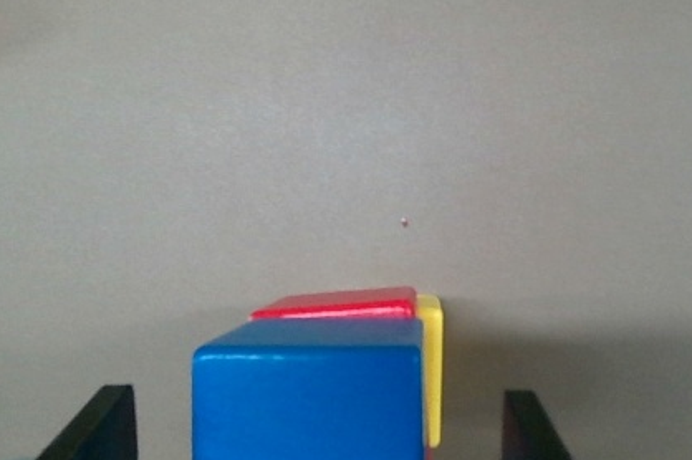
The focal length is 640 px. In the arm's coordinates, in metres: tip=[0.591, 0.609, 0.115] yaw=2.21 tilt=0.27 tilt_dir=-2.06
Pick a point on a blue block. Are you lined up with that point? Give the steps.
Blue block: at (307, 404)
Spot straight below the gripper: (326, 407)
Offset right in the image ≈ 0.000 m
Offset up in the image ≈ 0.007 m
Image right, in the arm's axes = (cos(yaw), sin(yaw)) = (cos(2.21), sin(2.21)) = (-0.597, 0.803)
Image up, in the arm's axes = (-sin(yaw), cos(yaw)) = (-0.803, -0.597)
Move = offset right × image right + offset up × image up = 0.000 × (-0.597, 0.803) + 0.007 × (-0.803, -0.597) = (-0.006, -0.004) m
Goal = tip + move = (0.591, 0.609) + (-0.006, -0.004) = (0.585, 0.605) m
Length of the move = √((-0.006)² + (-0.004)²) = 0.007 m
Lined up (within 0.02 m)? 0.007 < 0.02, so yes
